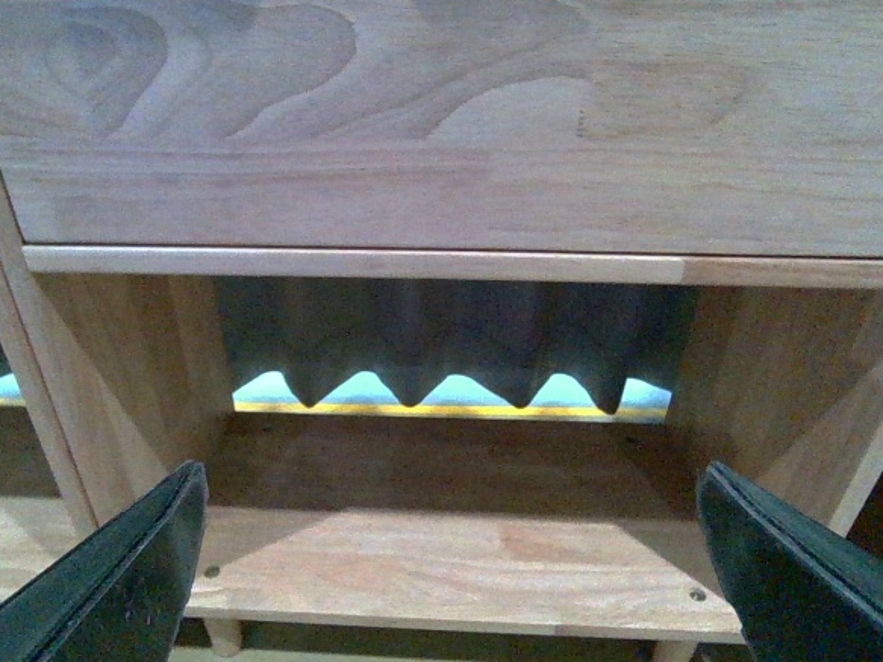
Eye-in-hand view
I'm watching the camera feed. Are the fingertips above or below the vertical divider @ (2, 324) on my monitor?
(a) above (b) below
b
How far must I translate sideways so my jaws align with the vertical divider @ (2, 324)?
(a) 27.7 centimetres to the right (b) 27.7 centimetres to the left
b
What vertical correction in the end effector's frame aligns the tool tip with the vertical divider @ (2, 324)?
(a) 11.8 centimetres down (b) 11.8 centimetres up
a
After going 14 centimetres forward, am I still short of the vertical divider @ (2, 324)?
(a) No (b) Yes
b
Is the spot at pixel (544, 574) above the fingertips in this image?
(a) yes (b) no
b
